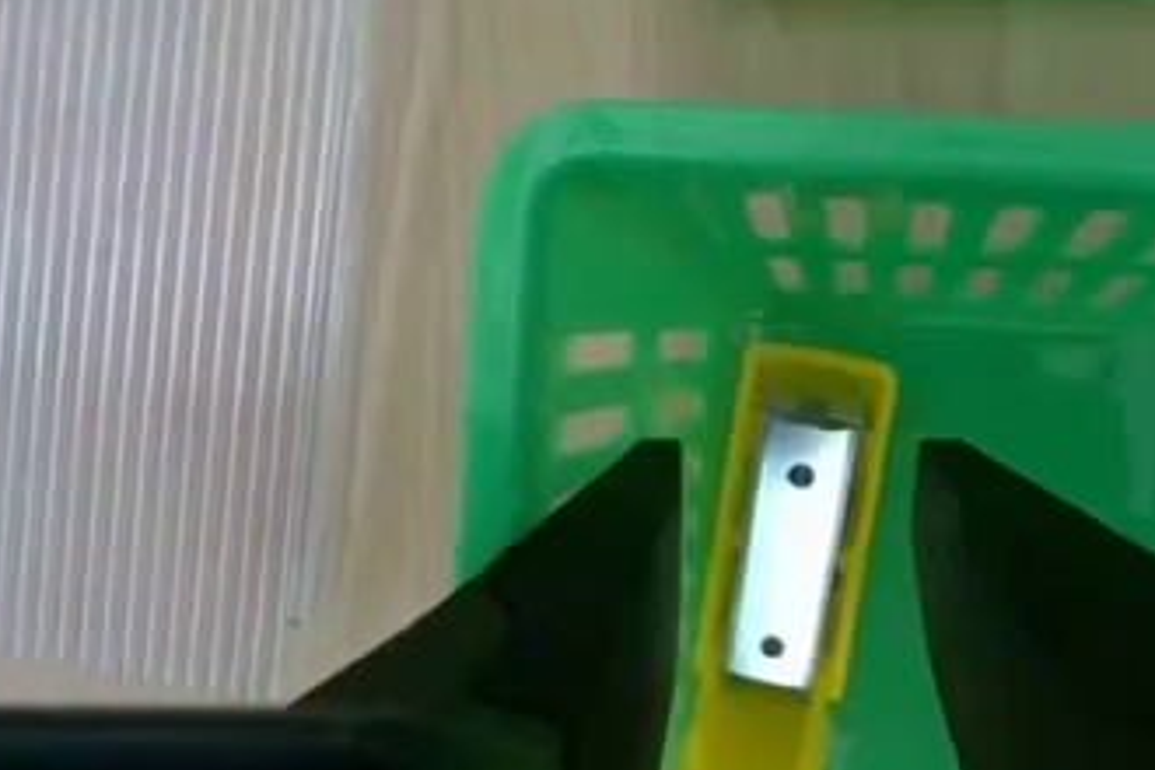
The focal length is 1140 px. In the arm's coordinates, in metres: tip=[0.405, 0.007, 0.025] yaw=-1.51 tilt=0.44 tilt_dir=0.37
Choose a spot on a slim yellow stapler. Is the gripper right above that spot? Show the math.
Slim yellow stapler: pixel (789, 568)
Going straight down, the gripper lands at: (801, 477)
Error right in the picture ≈ -0.002 m
Error up in the picture ≈ -0.009 m
Picture right, in the arm's axes = (cos(yaw), sin(yaw)) = (cos(-1.51), sin(-1.51)) = (0.061, -0.998)
Picture up, in the arm's axes = (-sin(yaw), cos(yaw)) = (0.998, 0.061)
Move = error right × picture right + error up × picture up = -0.002 × (0.061, -0.998) + (-0.009) × (0.998, 0.061) = (-0.009, 0.001) m
New position = tip + move = (0.405, 0.007) + (-0.009, 0.001) = (0.396, 0.008) m
Length of the move = √((-0.009)² + 0.001²) = 0.009 m
Lined up (within 0.02 m)? 0.009 < 0.02, so yes
